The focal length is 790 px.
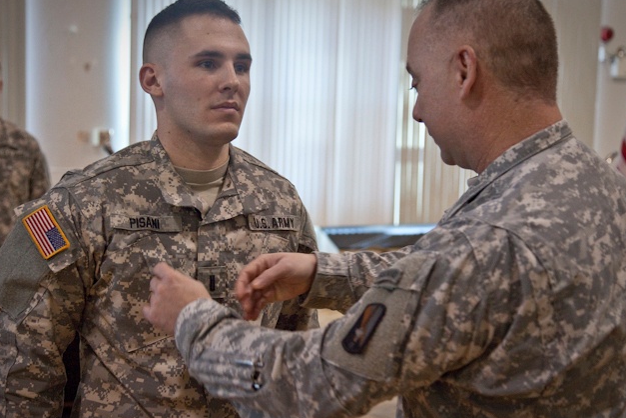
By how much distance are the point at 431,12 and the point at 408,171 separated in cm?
702

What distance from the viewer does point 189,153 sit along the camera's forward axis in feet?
5.78

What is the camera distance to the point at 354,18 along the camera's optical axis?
7.93m

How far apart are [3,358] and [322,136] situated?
20.9 ft

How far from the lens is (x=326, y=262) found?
5.04 ft

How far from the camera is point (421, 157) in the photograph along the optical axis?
8.31 meters

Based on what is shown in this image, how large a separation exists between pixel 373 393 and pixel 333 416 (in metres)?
0.07

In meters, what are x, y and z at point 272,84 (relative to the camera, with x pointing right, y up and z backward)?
(-0.39, 1.18, -7.51)

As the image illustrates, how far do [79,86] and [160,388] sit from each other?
552 centimetres

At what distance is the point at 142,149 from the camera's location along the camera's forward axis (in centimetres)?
177

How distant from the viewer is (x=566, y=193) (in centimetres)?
116

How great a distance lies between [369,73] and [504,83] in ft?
22.6

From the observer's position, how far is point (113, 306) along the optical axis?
1582mm

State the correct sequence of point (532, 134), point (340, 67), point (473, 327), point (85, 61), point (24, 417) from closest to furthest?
point (473, 327), point (532, 134), point (24, 417), point (85, 61), point (340, 67)

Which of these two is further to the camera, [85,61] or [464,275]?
[85,61]

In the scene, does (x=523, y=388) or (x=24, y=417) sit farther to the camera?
(x=24, y=417)

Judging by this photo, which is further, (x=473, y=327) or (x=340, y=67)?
(x=340, y=67)

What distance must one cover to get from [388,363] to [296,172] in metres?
6.65

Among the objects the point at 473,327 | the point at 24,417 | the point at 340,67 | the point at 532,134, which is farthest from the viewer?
the point at 340,67

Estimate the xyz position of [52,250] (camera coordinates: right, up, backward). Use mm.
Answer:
(-513, -81, -1530)

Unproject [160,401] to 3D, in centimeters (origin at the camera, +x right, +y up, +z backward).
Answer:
(-31, -39, -156)

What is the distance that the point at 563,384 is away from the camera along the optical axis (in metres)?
1.13

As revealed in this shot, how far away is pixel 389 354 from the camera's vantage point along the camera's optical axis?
105 centimetres
